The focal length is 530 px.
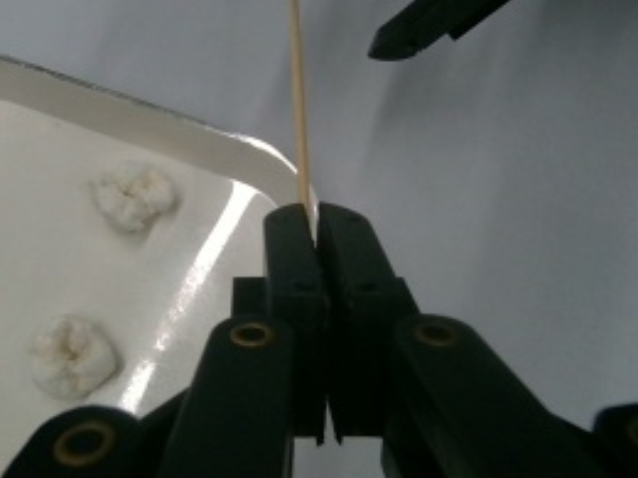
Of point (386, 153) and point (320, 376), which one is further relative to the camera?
point (386, 153)

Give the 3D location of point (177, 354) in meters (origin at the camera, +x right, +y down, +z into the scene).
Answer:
(-0.042, 0.034, 0.155)

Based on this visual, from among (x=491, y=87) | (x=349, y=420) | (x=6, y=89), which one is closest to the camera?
(x=349, y=420)

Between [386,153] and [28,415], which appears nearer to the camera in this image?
[28,415]

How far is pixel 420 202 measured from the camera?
0.178 m

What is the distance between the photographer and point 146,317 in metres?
0.158

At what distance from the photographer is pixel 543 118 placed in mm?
190

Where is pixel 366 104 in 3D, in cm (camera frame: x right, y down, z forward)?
(1.6, -4.7, 18.8)

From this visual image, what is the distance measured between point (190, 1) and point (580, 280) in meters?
0.167

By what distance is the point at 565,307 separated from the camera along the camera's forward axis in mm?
171

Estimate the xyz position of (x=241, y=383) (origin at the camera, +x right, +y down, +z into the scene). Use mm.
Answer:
(-9, 17, 62)

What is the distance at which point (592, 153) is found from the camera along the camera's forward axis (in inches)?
7.39

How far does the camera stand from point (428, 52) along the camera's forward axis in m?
0.196

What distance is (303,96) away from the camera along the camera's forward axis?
184 mm

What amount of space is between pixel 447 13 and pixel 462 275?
0.078 m

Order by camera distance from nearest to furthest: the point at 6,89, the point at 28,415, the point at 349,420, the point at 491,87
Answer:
the point at 349,420, the point at 28,415, the point at 6,89, the point at 491,87

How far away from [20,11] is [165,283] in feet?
0.413

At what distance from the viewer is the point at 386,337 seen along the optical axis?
0.254ft

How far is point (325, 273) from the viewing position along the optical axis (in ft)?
0.295

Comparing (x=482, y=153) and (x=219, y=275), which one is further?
(x=482, y=153)

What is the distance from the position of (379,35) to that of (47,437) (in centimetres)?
13.2

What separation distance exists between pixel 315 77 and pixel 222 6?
4.7 centimetres

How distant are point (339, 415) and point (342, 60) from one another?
0.475 feet
